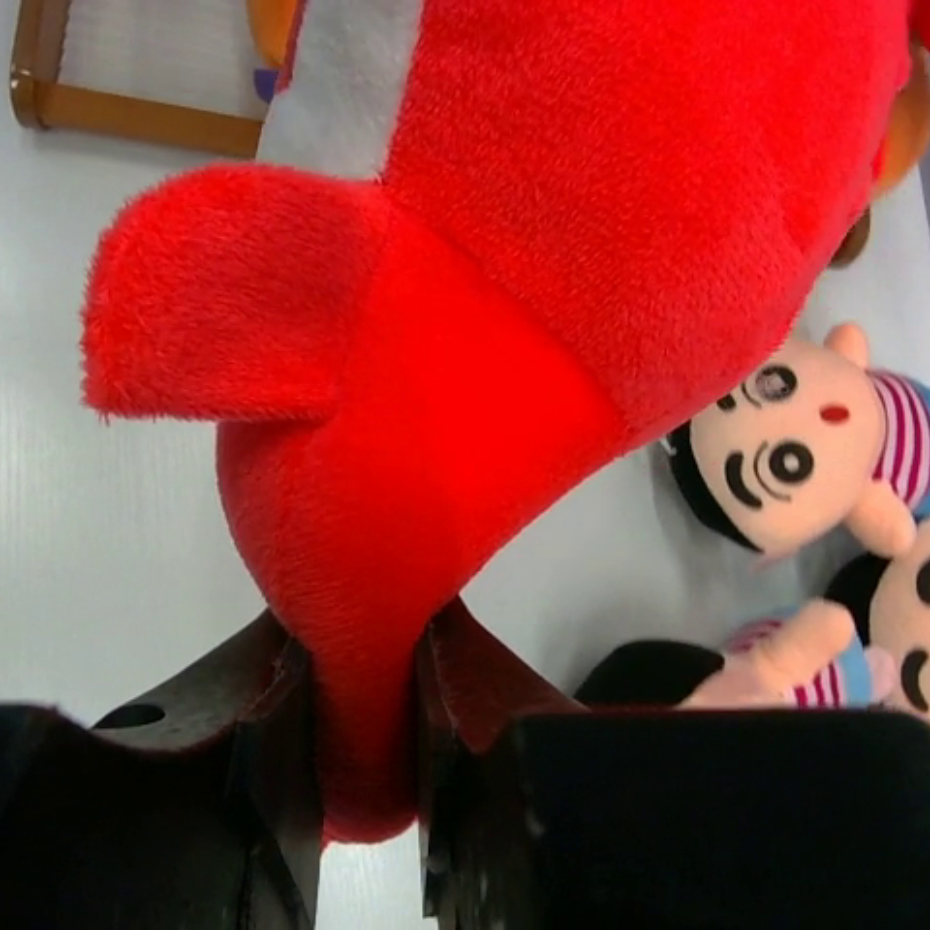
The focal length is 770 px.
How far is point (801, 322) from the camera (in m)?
0.49
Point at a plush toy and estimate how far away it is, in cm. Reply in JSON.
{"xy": [911, 634], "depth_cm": 39.7}
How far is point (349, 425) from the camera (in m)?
0.10
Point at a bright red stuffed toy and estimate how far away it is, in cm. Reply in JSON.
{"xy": [524, 227], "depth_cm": 10.4}
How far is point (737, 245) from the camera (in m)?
0.11
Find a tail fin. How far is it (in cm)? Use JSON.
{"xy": [227, 285], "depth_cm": 8.5}
